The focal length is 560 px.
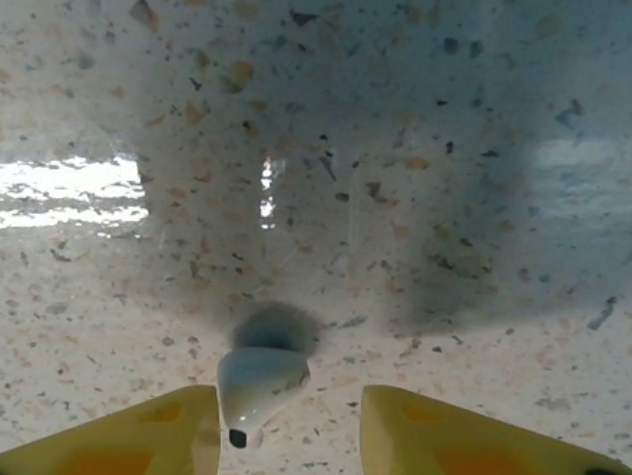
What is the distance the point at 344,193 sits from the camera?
0.08 meters

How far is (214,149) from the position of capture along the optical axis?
0.08 meters

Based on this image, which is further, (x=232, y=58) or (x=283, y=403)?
(x=283, y=403)

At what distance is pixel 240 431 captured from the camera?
0.326 feet

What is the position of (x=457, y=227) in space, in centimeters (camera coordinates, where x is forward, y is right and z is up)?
(8.8, 2.2, 0.2)

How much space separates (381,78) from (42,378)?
0.292ft

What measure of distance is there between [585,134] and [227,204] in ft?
0.17

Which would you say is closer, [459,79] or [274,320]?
[459,79]

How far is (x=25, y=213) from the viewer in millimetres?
85

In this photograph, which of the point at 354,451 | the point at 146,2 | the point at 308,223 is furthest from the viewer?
the point at 354,451

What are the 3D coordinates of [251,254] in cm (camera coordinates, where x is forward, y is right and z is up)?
(9.1, -1.1, -0.3)

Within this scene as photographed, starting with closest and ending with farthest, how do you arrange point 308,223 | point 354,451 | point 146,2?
1. point 146,2
2. point 308,223
3. point 354,451

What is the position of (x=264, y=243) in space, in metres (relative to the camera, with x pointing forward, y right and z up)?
(0.089, -0.008, -0.001)

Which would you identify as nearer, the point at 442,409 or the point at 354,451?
the point at 442,409

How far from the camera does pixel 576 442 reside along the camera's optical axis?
123mm

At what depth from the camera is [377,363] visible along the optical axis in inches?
4.23

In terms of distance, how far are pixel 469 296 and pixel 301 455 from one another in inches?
2.22

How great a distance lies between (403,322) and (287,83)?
0.05 metres

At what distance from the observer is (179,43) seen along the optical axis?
0.07m

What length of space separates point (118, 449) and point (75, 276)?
34 mm

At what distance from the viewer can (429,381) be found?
11.0cm

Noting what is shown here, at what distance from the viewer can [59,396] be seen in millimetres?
115
